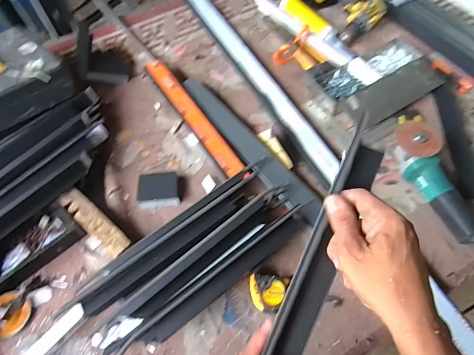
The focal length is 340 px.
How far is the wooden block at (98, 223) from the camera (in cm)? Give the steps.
Edge pixels: (68, 192), (121, 252)
Real size: about 17.1 cm
Size in pixels = sqrt((121 - 68)^2 + (252 - 192)^2) = 80 px
Distance = focal length * real size / size in pixels = 340 * 17.1 / 80 = 72.7 cm
